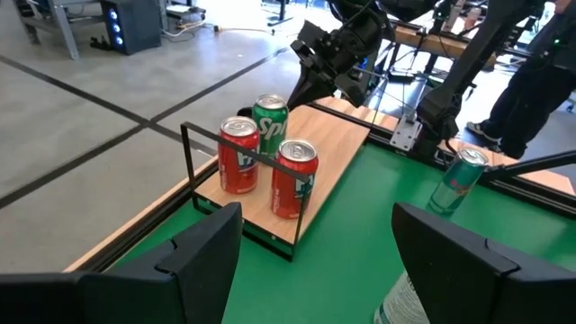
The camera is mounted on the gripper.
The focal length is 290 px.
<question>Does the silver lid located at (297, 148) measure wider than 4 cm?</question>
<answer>yes</answer>
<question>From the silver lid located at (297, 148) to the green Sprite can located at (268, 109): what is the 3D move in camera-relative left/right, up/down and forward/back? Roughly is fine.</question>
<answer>left by 5 cm, up by 7 cm, forward by 8 cm</answer>
